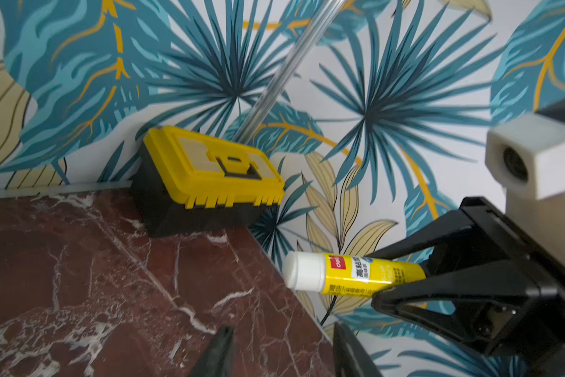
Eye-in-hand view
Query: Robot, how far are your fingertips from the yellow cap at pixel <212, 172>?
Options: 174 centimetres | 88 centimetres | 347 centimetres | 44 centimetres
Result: 44 centimetres
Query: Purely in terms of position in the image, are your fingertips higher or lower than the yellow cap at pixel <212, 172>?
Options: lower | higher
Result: lower
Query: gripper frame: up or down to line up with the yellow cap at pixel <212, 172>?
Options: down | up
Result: down
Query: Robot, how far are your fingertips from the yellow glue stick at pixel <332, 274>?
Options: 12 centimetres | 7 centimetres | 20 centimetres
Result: 7 centimetres
